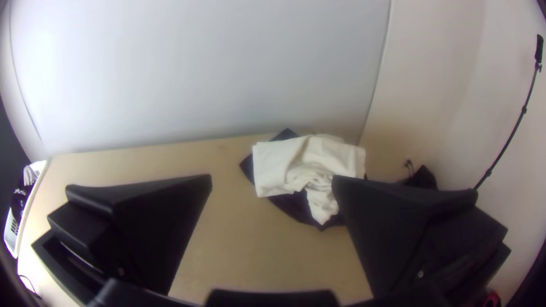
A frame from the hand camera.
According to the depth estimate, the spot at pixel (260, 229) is 0.365 meters from the camera.
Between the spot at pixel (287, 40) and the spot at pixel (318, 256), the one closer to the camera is the spot at pixel (318, 256).
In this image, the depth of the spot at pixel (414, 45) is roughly 0.620 meters.
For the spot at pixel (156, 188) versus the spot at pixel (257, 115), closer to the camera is the spot at pixel (156, 188).
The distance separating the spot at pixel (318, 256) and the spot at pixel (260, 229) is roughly 0.131 meters.
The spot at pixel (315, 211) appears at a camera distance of 0.355 meters.
